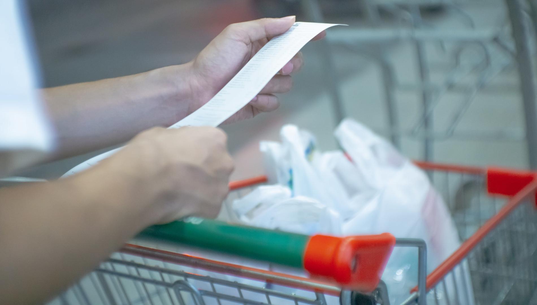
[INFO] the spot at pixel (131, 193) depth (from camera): 59.7cm
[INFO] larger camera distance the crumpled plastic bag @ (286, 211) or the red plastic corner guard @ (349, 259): The crumpled plastic bag
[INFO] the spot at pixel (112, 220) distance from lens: 58.2cm
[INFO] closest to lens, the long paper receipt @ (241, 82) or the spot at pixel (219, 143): The spot at pixel (219, 143)
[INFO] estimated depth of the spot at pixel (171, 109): 89.2cm
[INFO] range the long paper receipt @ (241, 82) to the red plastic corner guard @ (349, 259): 26.8cm
